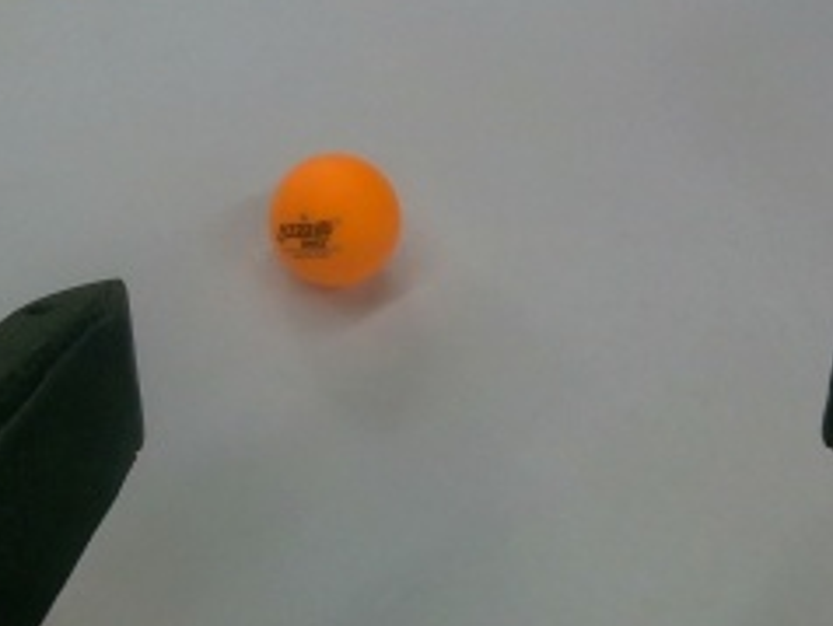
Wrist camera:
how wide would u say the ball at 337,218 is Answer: It's about 38 mm across.
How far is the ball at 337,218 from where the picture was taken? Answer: Roughly 214 mm from the viewpoint.
